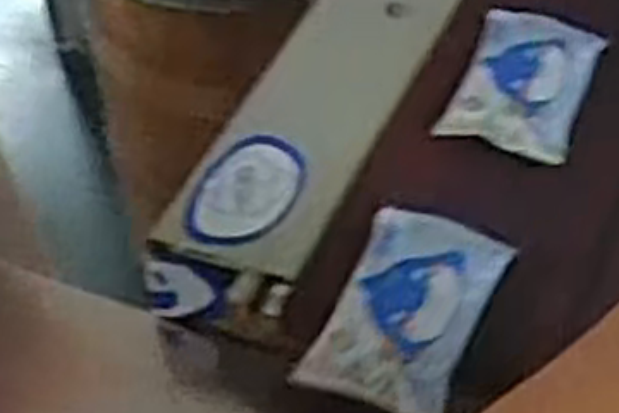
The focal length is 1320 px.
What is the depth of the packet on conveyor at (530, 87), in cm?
94.6
